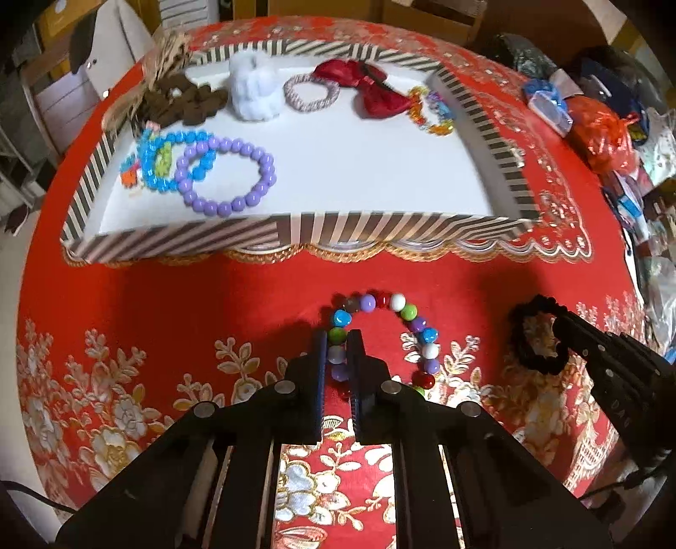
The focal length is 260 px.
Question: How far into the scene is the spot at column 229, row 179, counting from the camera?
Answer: Looks like 0.158 metres.

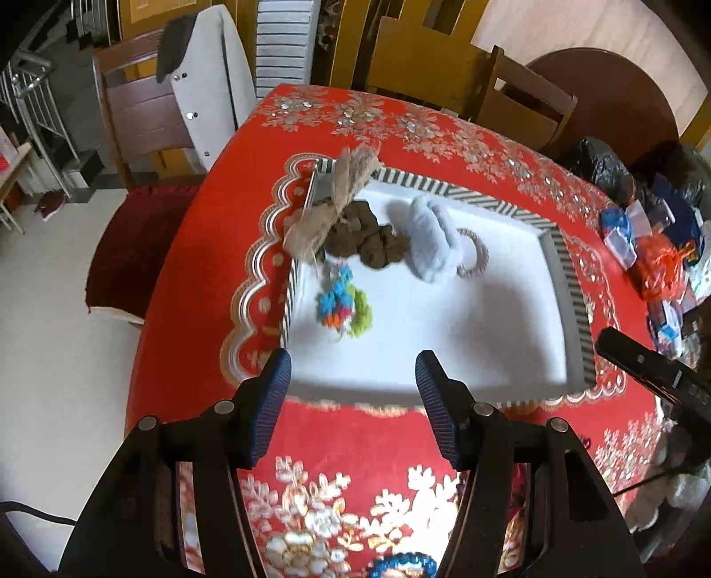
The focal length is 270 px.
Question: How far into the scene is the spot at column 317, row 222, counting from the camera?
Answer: Looks like 0.207 metres.

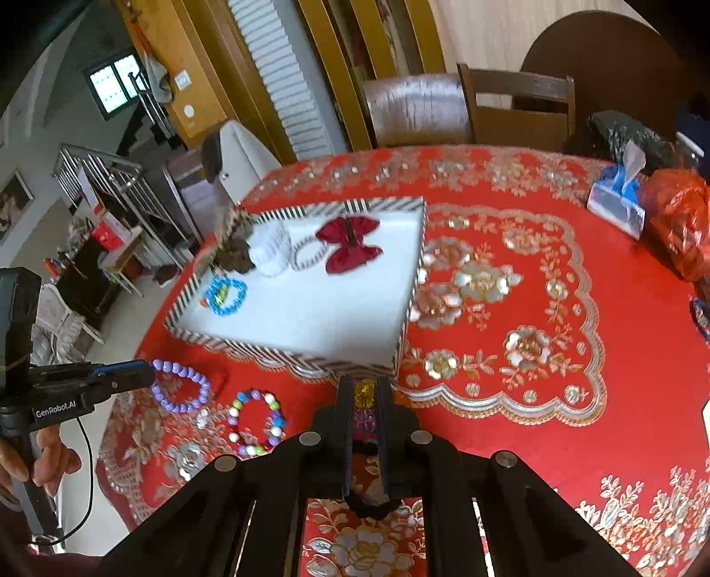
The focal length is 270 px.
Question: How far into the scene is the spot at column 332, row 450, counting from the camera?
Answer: Looks like 0.073 metres.

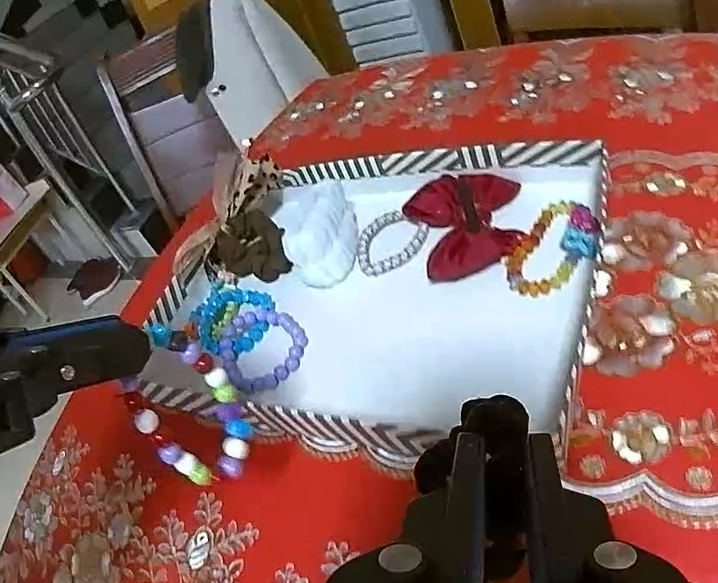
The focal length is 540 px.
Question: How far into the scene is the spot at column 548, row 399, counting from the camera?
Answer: Looks like 0.263 metres.

